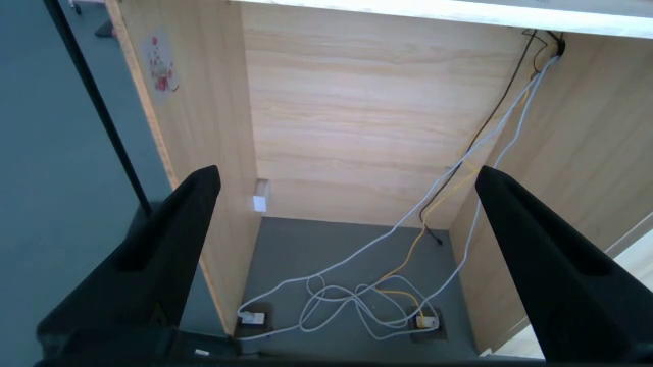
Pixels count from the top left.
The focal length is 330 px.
The camera sees the spot at pixel (494,69) at a depth of 34 inches.
The vector from the spot at pixel (494,69) to the spot at pixel (337,194) has a length of 23 inches.
The spot at pixel (467,231) lies at a distance from the spot at pixel (98,51) of about 62 inches.
In camera coordinates, the spot at pixel (337,194) has a depth of 47 inches.
Depth-wise, of the spot at pixel (563,191) and the spot at pixel (98,51), the nearer is the spot at pixel (563,191).
